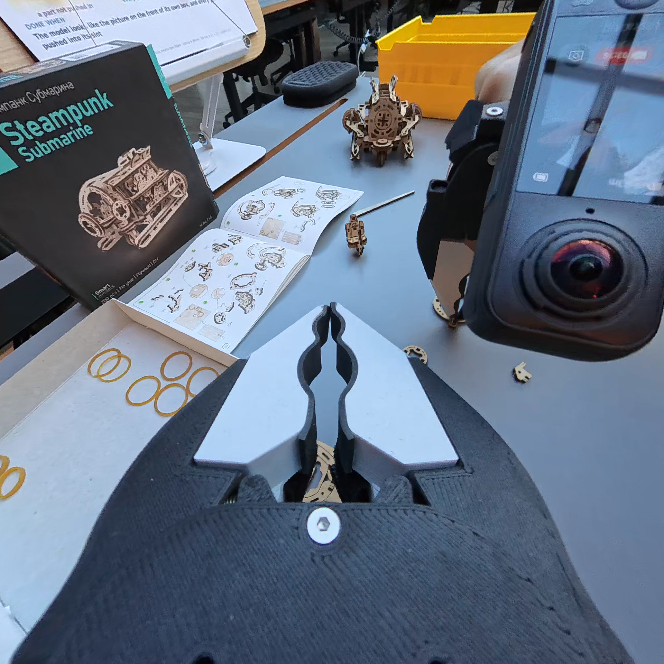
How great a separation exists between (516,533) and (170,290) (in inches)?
13.35

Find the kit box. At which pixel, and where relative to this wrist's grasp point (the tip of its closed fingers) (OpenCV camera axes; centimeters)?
[90,172], offset (-21.1, -12.5, 9.1)

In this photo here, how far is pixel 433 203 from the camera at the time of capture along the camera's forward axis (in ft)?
0.479

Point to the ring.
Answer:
[440,307]

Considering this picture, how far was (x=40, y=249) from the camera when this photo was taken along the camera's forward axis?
0.767 ft

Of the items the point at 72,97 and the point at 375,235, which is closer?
the point at 72,97

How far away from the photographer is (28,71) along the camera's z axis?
20.5cm

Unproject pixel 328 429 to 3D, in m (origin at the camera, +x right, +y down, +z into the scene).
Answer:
(-0.003, 0.072, 0.206)

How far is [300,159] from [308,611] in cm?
54.2

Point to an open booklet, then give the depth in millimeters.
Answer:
[251, 258], 310 millimeters

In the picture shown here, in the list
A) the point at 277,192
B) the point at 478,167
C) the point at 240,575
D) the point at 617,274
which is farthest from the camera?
the point at 277,192

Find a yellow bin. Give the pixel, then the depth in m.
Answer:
(442,61), 0.447 m

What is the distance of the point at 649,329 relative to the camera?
0.210 ft

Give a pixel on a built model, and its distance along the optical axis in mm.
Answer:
(381, 122), 397 mm

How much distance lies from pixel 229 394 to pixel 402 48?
630mm

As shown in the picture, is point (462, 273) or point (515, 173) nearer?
point (515, 173)

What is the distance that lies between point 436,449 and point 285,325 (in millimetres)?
214

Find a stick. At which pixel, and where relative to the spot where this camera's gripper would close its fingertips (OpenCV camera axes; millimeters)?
(386, 203), offset (72, -155, 214)

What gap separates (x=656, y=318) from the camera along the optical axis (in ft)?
0.210

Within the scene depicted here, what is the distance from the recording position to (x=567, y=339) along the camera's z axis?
0.070m

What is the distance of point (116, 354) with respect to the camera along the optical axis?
262 millimetres

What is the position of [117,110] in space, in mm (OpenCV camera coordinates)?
(-188, -194, 244)

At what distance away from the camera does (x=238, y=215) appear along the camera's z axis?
361mm
